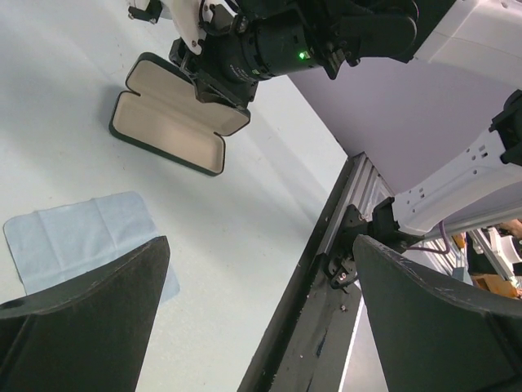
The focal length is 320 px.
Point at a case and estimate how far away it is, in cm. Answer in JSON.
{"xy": [160, 118], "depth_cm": 44.5}
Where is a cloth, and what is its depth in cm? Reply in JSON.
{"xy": [57, 244], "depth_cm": 30.9}
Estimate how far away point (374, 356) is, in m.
0.577
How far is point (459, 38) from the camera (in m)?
0.253
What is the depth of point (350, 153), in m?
0.871
